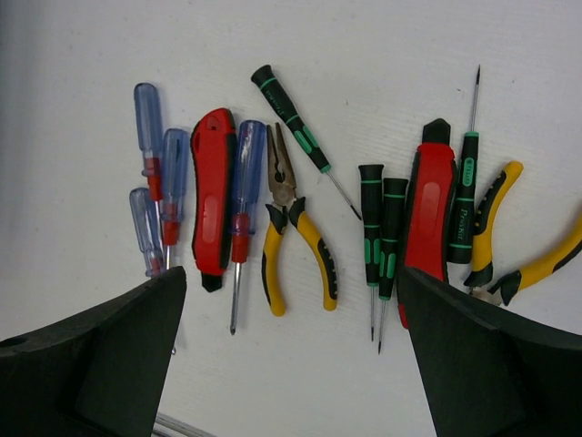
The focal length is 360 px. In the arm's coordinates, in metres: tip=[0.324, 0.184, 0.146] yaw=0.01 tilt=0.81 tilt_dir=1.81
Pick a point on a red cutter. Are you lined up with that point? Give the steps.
Red cutter: pixel (212, 196)
Where the gripper would land if lowered straight down: (337, 238)
Error right in the picture ~ -0.102 m
Error up in the picture ~ 0.037 m
Picture right, in the arm's axes = (cos(yaw), sin(yaw)) = (cos(0.01), sin(0.01)) = (1.000, 0.010)
Picture up, in the arm's axes = (-sin(yaw), cos(yaw)) = (-0.010, 1.000)
Move = error right * picture right + error up * picture up = -0.102 * (1.000, 0.010) + 0.037 * (-0.010, 1.000) = (-0.102, 0.036) m
New position = tip + move = (0.324, 0.184) + (-0.102, 0.036) = (0.222, 0.220) m
Length of the move = sqrt((-0.102)**2 + 0.036**2) = 0.108 m
Lined up (within 0.02 m)? 0.108 >= 0.02, so no
